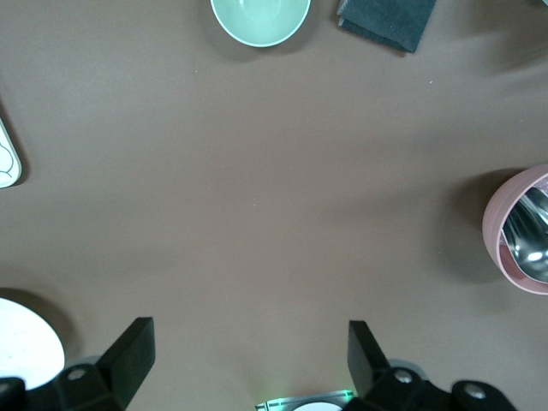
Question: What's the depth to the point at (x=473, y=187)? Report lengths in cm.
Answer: 51.8 cm

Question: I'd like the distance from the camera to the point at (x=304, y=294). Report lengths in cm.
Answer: 57.4 cm

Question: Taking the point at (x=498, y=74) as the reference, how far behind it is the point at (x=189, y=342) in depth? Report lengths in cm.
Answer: 13.7 cm

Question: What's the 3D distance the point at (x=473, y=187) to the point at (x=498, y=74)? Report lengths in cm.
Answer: 16.5 cm

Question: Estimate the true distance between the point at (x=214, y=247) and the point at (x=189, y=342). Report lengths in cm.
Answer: 20.1 cm

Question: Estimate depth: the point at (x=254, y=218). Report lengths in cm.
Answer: 52.7 cm

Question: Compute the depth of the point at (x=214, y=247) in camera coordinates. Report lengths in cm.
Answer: 54.2 cm

